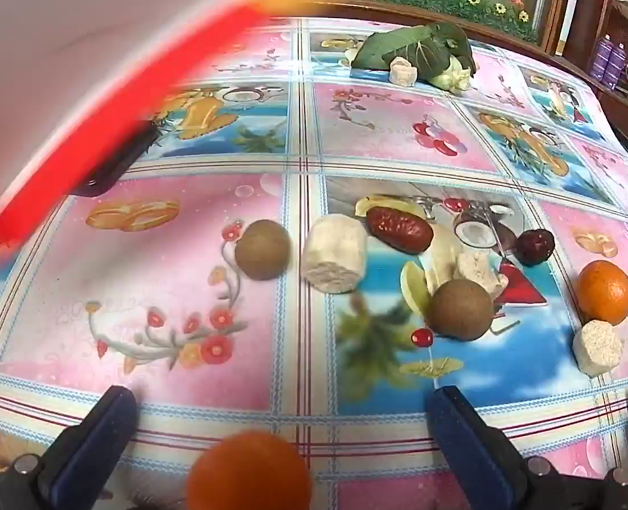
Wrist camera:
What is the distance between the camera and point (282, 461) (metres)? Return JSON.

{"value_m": 0.076}

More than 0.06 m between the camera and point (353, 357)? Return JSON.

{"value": true}

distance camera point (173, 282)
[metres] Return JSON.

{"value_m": 0.139}

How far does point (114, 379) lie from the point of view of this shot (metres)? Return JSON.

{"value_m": 0.108}

